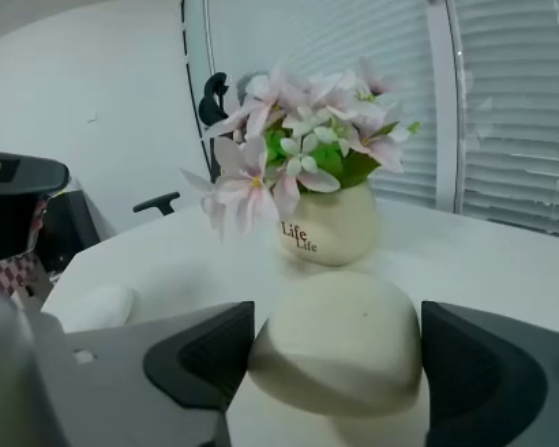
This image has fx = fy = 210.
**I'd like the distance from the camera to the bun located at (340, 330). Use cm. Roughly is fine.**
7 cm

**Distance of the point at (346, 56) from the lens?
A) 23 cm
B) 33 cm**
B

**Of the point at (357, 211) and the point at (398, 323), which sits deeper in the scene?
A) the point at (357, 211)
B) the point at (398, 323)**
A

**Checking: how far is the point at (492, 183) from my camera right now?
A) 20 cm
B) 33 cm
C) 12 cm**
A

